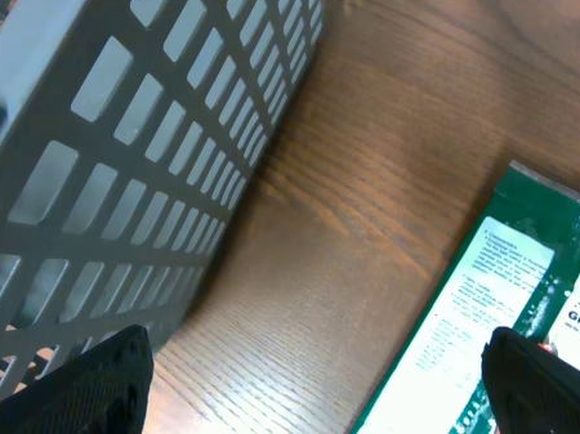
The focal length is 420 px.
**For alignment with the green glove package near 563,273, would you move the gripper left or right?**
right

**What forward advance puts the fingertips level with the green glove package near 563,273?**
161 millimetres

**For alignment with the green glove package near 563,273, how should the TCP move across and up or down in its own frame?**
169 millimetres to the right and 94 millimetres down

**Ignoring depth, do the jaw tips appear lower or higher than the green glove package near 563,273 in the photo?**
lower

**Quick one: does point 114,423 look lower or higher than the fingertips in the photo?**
lower

